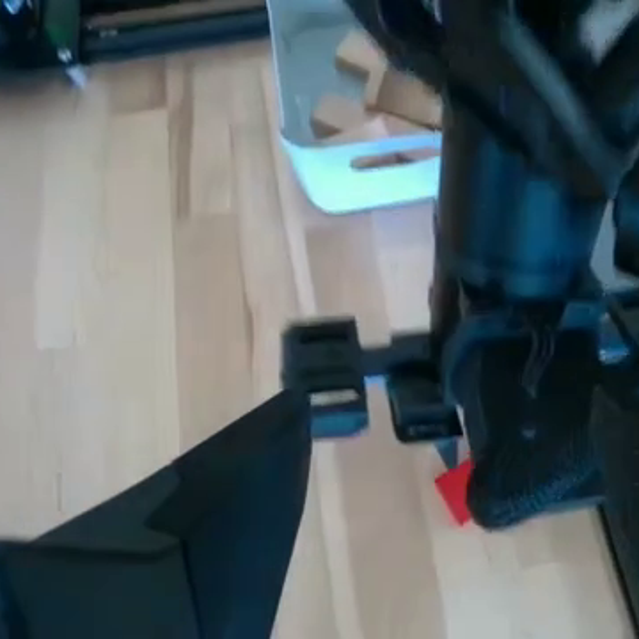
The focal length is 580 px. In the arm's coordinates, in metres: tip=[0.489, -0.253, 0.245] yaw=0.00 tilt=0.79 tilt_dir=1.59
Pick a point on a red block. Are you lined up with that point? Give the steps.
Red block: at (451, 481)
Spot straight below the gripper: (428, 528)
Offset right in the image ≈ 0.013 m
Offset up in the image ≈ 0.025 m
Image right, in the arm's axes = (cos(yaw), sin(yaw)) = (cos(0.00), sin(0.00)) = (1.000, 0.000)
Image up, in the arm's axes = (-sin(yaw), cos(yaw)) = (0.000, 1.000)
Move = offset right × image right + offset up × image up = 0.013 × (1.000, 0.000) + 0.025 × (0.000, 1.000) = (0.013, 0.025) m
Target = tip + move = (0.489, -0.253) + (0.013, 0.025) = (0.502, -0.228) m
Distance to move = √(0.013² + 0.025²) = 0.028 m
Lined up (within 0.02 m)? 0.028 ≥ 0.02, so no
